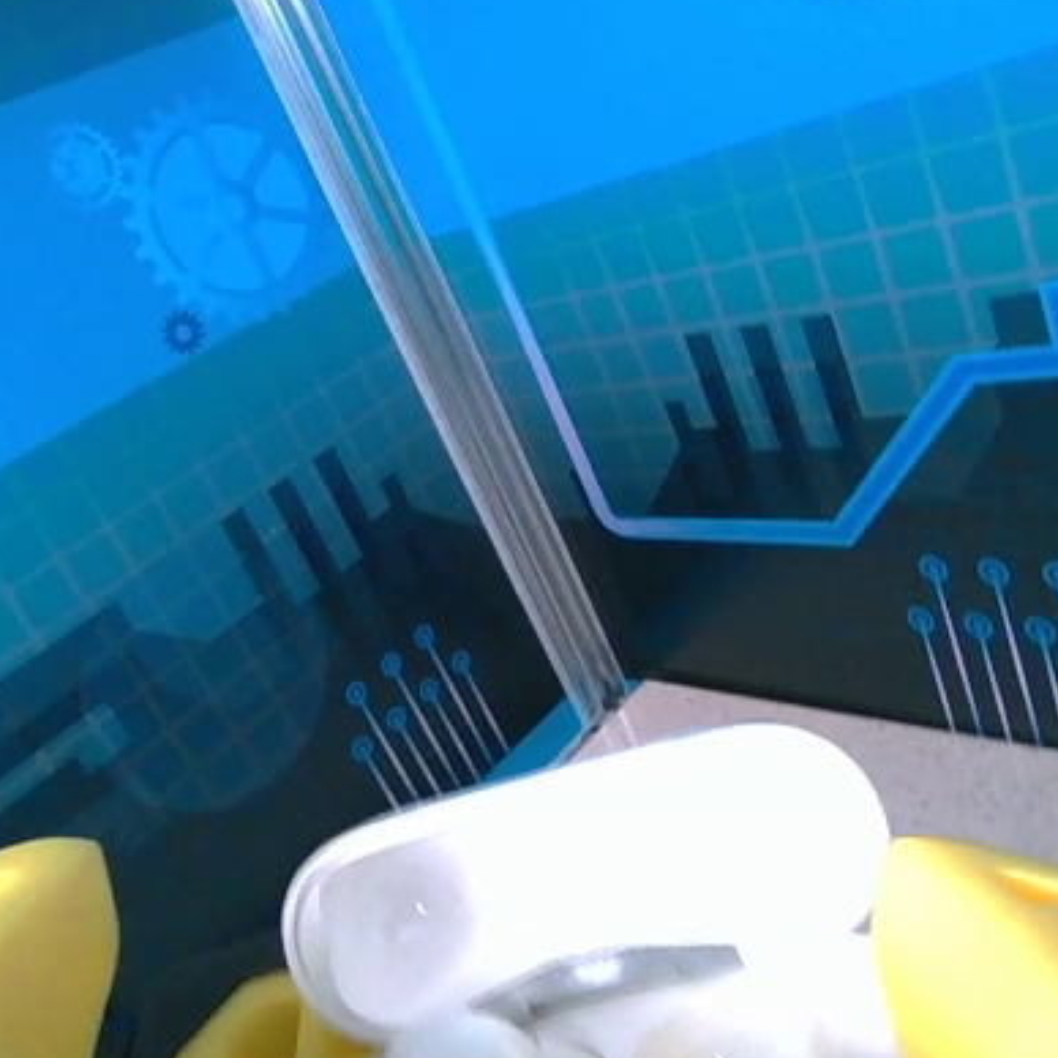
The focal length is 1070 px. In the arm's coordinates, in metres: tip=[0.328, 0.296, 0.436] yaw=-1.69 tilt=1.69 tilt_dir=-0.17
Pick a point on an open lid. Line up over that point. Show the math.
Open lid: pixel (612, 852)
Where the gripper would land: (570, 1042)
Error right in the image: about 0.010 m
Error up in the image: about 0.008 m
Image right, in the arm's axes = (cos(yaw), sin(yaw)) = (cos(-1.69), sin(-1.69)) = (-0.119, -0.993)
Image up, in the arm's axes = (-sin(yaw), cos(yaw)) = (0.993, -0.119)
Move = error right * image right + error up * image up = 0.010 * (-0.119, -0.993) + 0.008 * (0.993, -0.119) = (0.007, -0.011) m
New position = tip + move = (0.328, 0.296) + (0.007, -0.011) = (0.335, 0.285) m
Length of the move = sqrt(0.007^2 + (-0.011)^2) = 0.013 m
Already lined up (within 0.02 m)? 0.013 < 0.02, so yes
